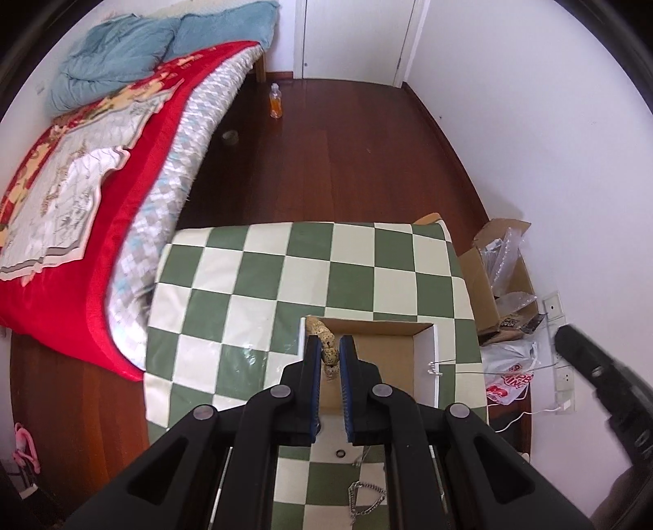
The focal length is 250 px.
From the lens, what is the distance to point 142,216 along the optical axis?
0.413 meters

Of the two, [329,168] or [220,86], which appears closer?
[220,86]

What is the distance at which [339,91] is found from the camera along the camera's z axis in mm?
1555

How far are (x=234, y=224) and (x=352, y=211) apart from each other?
1.636ft

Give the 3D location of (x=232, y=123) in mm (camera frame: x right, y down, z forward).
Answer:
(-594, -948, 1265)

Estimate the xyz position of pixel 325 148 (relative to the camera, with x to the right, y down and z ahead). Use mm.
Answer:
(-16, -680, 1208)

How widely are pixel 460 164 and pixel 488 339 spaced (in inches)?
38.94

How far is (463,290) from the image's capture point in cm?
42.5

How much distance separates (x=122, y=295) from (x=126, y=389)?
24.49 inches

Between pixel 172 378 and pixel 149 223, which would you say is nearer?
pixel 172 378

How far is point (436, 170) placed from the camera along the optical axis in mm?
1235

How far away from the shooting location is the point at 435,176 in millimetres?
1209

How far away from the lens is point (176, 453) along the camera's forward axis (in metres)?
0.049

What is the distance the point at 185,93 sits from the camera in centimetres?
58.9

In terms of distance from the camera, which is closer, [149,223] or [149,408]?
[149,408]

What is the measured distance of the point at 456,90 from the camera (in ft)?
3.396

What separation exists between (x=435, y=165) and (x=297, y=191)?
2.686ft

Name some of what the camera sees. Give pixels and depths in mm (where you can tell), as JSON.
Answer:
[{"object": "red cover", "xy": [126, 197], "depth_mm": 400}, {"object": "tan beaded bracelet", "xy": [323, 332]}, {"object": "bottle", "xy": [276, 102], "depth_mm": 1221}, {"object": "checked table", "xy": [253, 318], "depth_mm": 373}, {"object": "thin silver necklace", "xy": [358, 484]}]
